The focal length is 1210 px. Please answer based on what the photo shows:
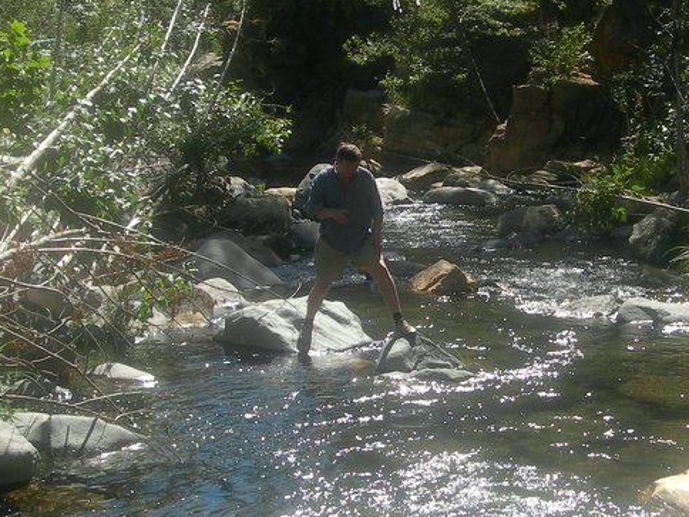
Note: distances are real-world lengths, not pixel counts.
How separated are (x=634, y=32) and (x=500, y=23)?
5.27m

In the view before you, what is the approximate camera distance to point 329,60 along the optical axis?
35131 mm

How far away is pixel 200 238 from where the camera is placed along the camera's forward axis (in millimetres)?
16654

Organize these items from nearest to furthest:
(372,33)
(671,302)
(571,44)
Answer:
(671,302), (571,44), (372,33)

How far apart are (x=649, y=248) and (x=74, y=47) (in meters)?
7.80

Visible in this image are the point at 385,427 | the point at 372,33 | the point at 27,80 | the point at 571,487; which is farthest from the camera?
the point at 372,33

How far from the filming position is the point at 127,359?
11.3m

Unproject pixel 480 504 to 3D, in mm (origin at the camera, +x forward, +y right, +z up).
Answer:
(7256, 815, -1469)

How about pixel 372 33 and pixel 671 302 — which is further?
pixel 372 33

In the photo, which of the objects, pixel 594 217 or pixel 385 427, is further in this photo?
pixel 594 217

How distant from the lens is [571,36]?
24.1 meters

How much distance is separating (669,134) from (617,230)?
5.47 ft

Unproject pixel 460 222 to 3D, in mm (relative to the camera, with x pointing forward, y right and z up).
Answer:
(20198, 1946, 597)

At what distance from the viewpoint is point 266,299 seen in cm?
1425

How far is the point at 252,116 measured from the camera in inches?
666

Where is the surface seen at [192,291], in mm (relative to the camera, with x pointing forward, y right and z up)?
(13180, -1601, -342)

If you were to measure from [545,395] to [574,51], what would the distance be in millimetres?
15431

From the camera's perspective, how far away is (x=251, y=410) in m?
9.58

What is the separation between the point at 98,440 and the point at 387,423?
6.75 ft

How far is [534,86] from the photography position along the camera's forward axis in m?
24.8

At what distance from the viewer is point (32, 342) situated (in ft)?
23.6

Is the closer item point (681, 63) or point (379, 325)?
point (379, 325)

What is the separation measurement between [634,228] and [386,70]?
17.1 metres
